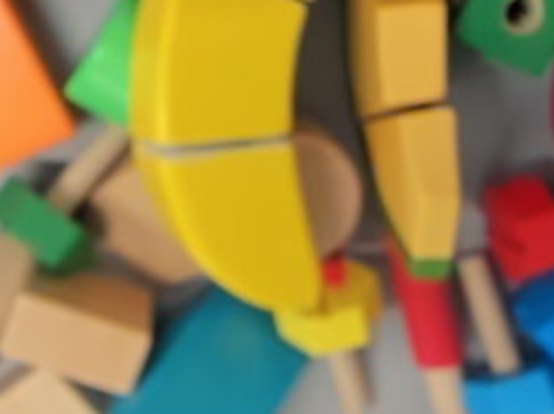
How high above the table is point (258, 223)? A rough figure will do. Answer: 7 cm
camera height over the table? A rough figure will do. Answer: 38 cm
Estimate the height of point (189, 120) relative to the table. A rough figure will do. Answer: 8 cm
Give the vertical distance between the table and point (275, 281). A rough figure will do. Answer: 7 cm
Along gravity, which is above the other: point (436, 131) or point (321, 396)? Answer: point (436, 131)
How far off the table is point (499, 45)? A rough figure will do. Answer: 3 cm
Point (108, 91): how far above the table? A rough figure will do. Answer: 4 cm
